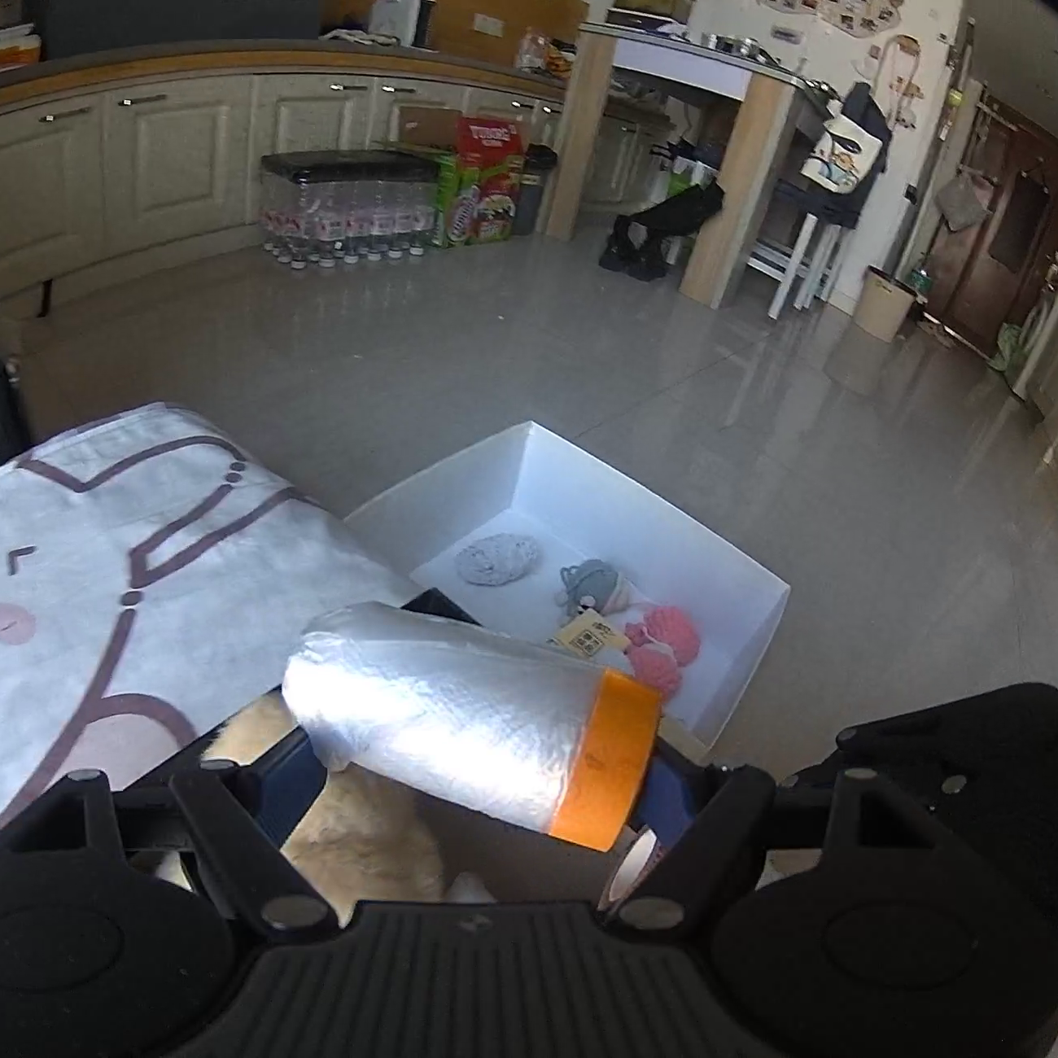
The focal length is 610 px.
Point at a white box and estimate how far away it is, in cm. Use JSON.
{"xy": [522, 479], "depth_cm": 65.0}
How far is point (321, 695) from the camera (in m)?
0.129
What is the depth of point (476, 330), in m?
1.049
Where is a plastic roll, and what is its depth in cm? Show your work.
Pixel: (531, 736)
Edges: (289, 663), (644, 770)
Size in the image = √((644 − 289)² + (770 − 663)²) = 371 px
Actual size ≈ 8.0 cm
Distance = focal length × actual size / size in the image = 610 × 8.0 / 371 = 13.2 cm
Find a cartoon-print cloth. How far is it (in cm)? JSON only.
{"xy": [88, 604], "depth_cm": 30.2}
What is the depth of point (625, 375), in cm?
101.6
